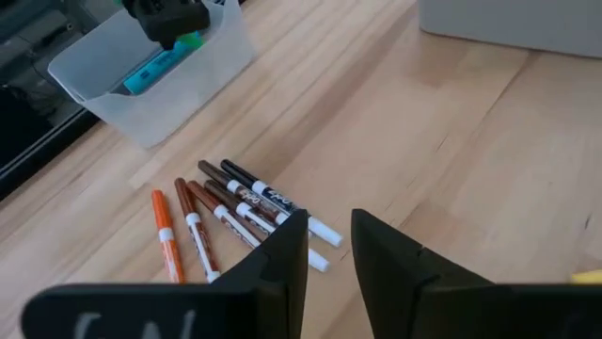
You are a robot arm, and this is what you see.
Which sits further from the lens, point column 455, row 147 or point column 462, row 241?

point column 455, row 147

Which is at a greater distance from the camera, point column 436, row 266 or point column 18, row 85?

point column 18, row 85

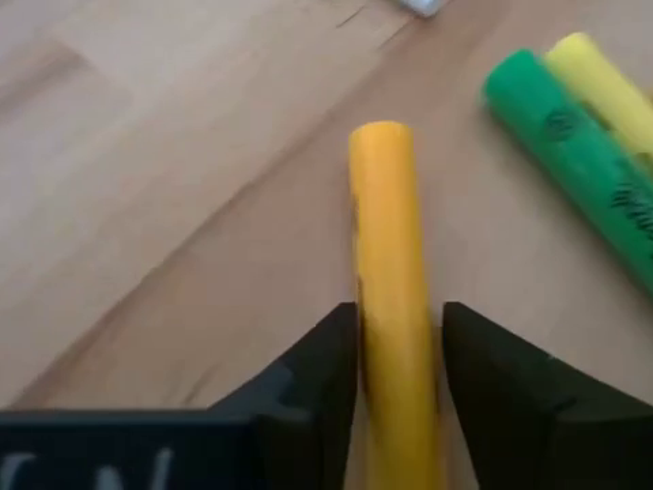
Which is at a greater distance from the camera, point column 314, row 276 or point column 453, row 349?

point column 314, row 276

